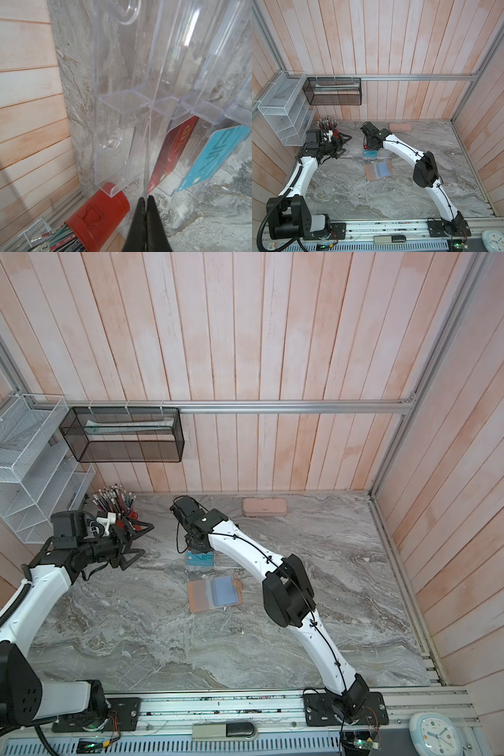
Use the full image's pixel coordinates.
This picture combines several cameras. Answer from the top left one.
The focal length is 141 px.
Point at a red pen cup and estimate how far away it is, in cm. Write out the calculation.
Pixel: (101, 216)
Edge pixels: (86, 201), (114, 231)
Size in pixels = sqrt((114 - 86)**2 + (231 - 201)**2) = 41 px
Real size ~ 8.7 cm
Distance from the camera = focal length * real size / size in pixels = 141 * 8.7 / 41 = 29.9 cm
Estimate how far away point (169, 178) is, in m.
0.232
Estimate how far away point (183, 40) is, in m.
0.141
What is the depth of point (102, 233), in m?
0.291
